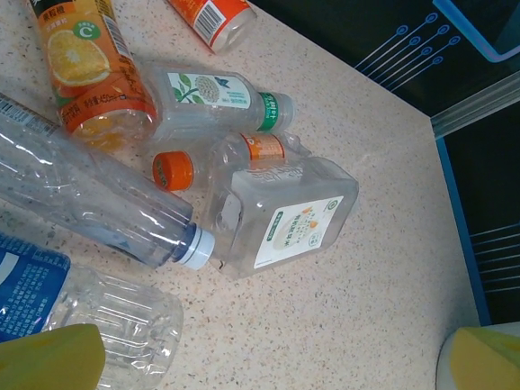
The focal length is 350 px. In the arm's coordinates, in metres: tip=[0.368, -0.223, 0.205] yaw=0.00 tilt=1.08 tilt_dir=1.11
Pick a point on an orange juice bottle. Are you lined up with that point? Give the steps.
Orange juice bottle: pixel (86, 68)
Spot straight below the gripper: (116, 359)
Error right in the image ≈ -0.055 m
Error up in the image ≈ 0.174 m
Image right, in the arm's axes = (cos(yaw), sin(yaw)) = (cos(0.00), sin(0.00)) = (1.000, 0.000)
Image up, in the arm's axes = (-sin(yaw), cos(yaw)) = (0.000, 1.000)
Move = error right × image right + error up × image up = -0.055 × (1.000, 0.000) + 0.174 × (0.000, 1.000) = (-0.055, 0.174) m
Target = tip + move = (0.368, -0.223) + (-0.055, 0.174) = (0.313, -0.049) m
Length of the move = √((-0.055)² + 0.174²) = 0.182 m
Lined up (within 0.02 m)? 0.182 ≥ 0.02, so no
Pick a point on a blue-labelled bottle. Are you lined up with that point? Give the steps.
Blue-labelled bottle: pixel (37, 298)
Spot straight below the gripper: (116, 359)
Error right in the image ≈ -0.045 m
Error up in the image ≈ 0.025 m
Image right, in the arm's axes = (cos(yaw), sin(yaw)) = (cos(0.00), sin(0.00)) = (1.000, 0.000)
Image up, in the arm's axes = (-sin(yaw), cos(yaw)) = (0.000, 1.000)
Move = error right × image right + error up × image up = -0.045 × (1.000, 0.000) + 0.025 × (0.000, 1.000) = (-0.045, 0.025) m
Target = tip + move = (0.368, -0.223) + (-0.045, 0.025) = (0.323, -0.198) m
Length of the move = √((-0.045)² + 0.025²) = 0.051 m
Lined up (within 0.02 m)? 0.051 ≥ 0.02, so no
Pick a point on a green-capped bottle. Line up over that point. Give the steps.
Green-capped bottle: pixel (212, 95)
Spot straight below the gripper: (116, 359)
Error right in the image ≈ 0.035 m
Error up in the image ≈ 0.202 m
Image right, in the arm's axes = (cos(yaw), sin(yaw)) = (cos(0.00), sin(0.00)) = (1.000, 0.000)
Image up, in the arm's axes = (-sin(yaw), cos(yaw)) = (0.000, 1.000)
Move = error right × image right + error up × image up = 0.035 × (1.000, 0.000) + 0.202 × (0.000, 1.000) = (0.035, 0.202) m
Target = tip + move = (0.368, -0.223) + (0.035, 0.202) = (0.403, -0.021) m
Length of the move = √(0.035² + 0.202²) = 0.205 m
Lined up before the move (within 0.02 m)? 0.205 ≥ 0.02, so no
